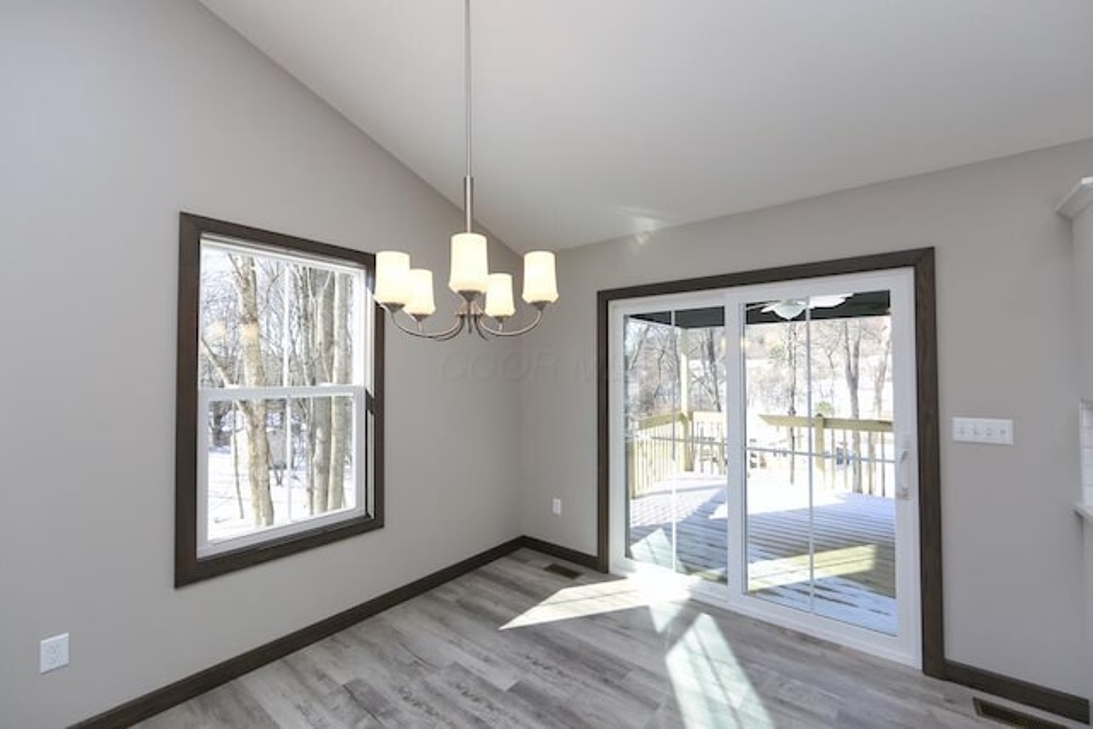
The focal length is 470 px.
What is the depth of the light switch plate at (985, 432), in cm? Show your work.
Endpoints: (951, 429), (1013, 432)
Actual span ≈ 28.9 cm
Span in pixels = √((1013 - 951)² + (432 - 429)²) = 62 px
Distance from the camera = focal length × actual span / span in pixels = 470 × 28.9 / 62 = 219.1 cm
